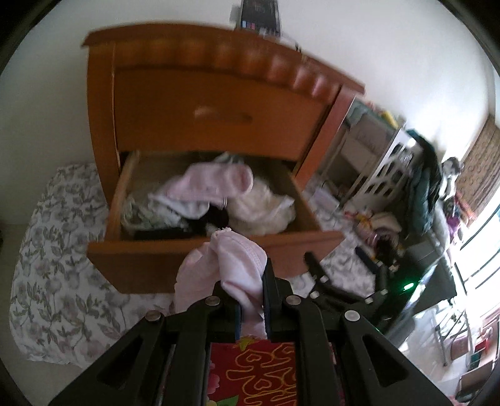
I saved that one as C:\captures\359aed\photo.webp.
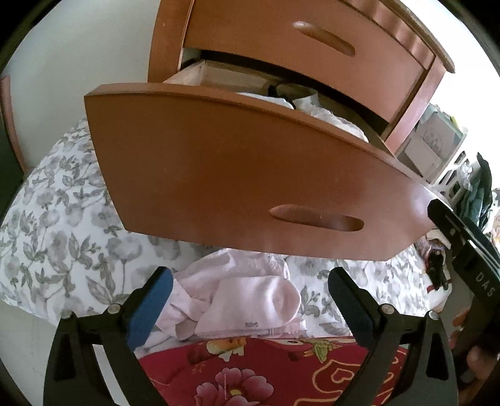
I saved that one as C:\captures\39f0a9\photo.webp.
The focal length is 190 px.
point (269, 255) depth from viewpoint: 29 centimetres
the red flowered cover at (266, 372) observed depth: 11 centimetres
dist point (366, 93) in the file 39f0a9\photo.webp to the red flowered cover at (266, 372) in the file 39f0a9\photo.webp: 39 centimetres
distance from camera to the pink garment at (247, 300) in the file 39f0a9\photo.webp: 24 centimetres
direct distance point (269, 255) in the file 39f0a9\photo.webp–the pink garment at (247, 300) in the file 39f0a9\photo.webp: 8 centimetres
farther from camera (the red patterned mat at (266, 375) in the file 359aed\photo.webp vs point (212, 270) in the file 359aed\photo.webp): the red patterned mat at (266, 375) in the file 359aed\photo.webp
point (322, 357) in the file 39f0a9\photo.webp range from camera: 12 centimetres
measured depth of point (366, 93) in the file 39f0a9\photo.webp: 23 centimetres
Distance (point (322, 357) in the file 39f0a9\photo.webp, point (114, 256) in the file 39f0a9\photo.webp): 32 centimetres
